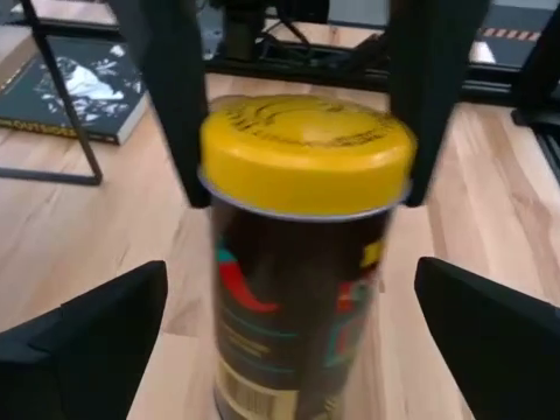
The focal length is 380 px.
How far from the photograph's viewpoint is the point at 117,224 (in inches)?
12.71

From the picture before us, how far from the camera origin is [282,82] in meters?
0.492

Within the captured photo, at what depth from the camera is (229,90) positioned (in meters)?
0.471

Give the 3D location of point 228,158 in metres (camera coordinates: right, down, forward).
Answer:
(-0.010, -0.010, 0.074)

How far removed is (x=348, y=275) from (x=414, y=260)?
10.12 inches

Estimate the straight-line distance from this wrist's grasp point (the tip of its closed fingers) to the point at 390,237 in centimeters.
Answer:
24.5

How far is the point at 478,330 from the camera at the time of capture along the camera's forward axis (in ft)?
0.270

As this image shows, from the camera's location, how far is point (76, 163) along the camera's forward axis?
0.368 m

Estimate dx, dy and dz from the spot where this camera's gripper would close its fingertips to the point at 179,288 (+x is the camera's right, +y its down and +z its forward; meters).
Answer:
(-0.082, 0.040, 0.178)

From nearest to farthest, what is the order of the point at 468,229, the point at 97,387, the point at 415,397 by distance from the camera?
1. the point at 97,387
2. the point at 415,397
3. the point at 468,229

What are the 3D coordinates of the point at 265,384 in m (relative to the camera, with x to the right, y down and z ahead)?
(-0.004, 0.048, 0.104)

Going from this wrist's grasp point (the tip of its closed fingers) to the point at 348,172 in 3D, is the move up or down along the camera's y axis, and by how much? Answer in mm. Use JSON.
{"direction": "up", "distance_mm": 27}

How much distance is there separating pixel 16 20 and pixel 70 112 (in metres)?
0.363

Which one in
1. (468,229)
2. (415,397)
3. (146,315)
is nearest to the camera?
(146,315)

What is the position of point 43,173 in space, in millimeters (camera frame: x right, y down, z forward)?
(-229, -36, 353)

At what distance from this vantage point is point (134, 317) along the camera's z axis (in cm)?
8.4

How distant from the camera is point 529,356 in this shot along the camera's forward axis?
0.070 m

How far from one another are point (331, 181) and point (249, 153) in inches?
0.65

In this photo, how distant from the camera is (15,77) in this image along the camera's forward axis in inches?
16.57

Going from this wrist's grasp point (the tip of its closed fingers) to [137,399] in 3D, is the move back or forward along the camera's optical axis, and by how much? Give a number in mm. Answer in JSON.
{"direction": "forward", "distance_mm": 123}

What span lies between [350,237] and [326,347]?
35 millimetres

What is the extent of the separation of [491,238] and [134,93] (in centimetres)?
39.3

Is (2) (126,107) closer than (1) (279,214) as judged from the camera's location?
No

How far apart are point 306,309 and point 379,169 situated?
0.037 metres

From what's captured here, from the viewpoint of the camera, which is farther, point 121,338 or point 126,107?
point 126,107

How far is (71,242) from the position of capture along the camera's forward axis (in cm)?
30.7

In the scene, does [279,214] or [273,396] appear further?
[273,396]
